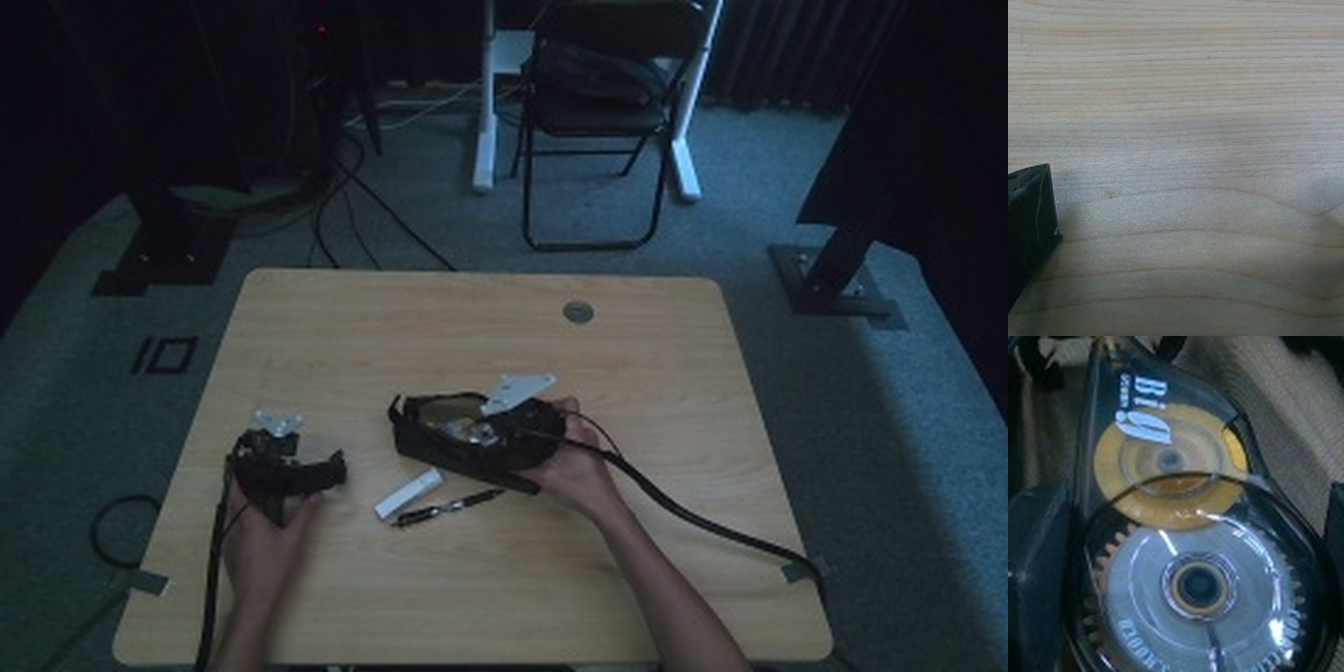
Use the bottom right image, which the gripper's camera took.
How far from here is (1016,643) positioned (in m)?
0.07

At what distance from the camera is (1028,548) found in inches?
2.89

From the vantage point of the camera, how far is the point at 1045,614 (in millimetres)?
79

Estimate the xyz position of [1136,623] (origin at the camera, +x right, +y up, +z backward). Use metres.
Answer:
(-0.006, -0.019, -0.085)

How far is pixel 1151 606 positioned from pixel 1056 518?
2.1 centimetres

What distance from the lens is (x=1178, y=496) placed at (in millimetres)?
92

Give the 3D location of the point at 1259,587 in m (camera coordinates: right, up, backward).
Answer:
(0.013, -0.013, -0.087)

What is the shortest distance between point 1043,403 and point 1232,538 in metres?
0.12

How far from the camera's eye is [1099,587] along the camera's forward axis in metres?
0.09

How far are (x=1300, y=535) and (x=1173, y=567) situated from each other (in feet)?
0.07

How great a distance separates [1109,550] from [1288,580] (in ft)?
0.10

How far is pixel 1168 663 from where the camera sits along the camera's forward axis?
0.08 meters

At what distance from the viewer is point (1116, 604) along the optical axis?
0.09 metres

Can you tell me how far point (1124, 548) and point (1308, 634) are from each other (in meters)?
0.03

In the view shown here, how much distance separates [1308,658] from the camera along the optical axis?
8.6 centimetres

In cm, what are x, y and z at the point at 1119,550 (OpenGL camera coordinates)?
(-0.9, -0.8, -8.9)

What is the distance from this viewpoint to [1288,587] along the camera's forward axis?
0.09 metres
